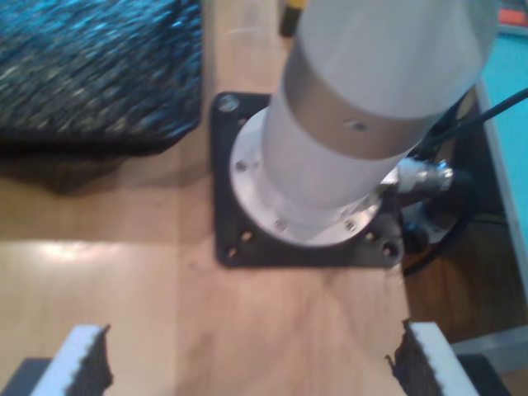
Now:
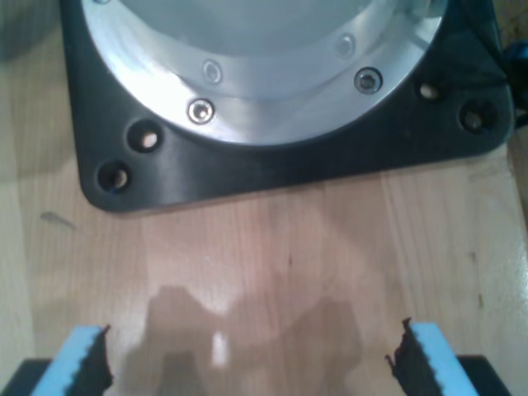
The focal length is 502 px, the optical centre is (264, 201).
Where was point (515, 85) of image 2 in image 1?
[404, 240]
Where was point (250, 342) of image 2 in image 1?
[286, 339]
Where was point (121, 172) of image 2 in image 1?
[233, 248]
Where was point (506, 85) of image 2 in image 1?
[402, 238]
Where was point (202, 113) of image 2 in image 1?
[280, 226]
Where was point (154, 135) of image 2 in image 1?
[250, 234]
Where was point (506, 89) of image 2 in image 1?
[401, 240]
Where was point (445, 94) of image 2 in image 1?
[377, 237]
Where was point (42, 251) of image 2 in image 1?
[186, 281]
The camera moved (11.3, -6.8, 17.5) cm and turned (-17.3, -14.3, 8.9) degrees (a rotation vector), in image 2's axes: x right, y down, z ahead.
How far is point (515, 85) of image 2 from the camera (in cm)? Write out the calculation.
Match in image 1: (404, 240)
Lens distortion: small
With the camera's turn undone = (404, 240) rotated by (17.3, 14.3, -8.9) degrees = (552, 45)
Shift in y = 45 - 85 = -40 px
Pixels from centre = 45 - 201 = -156 px
Depth = (focal length * move down - pixels from centre * move ahead) / shift = (502 * (-6.8) - (-156) * 17.5) / (-40) = (-3413.6 - (-2730)) / (-40) = -683.6 / (-40) = 17.1 cm
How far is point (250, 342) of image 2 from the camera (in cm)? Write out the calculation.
Match in image 1: (286, 339)
Lens distortion: small
With the camera's turn undone = (286, 339) rotated by (17.3, 14.3, -8.9) degrees = (423, 172)
Shift in x = 423 - 250 = 173 px
Pixels from centre = 423 - 264 = 159 px
Depth = (focal length * move right - pixels from centre * move ahead) / shift = (502 * 11.3 - 159 * 17.5) / 173 = (5672.6 - 2782.5) / 173 = 2890.1 / 173 = 16.7 cm
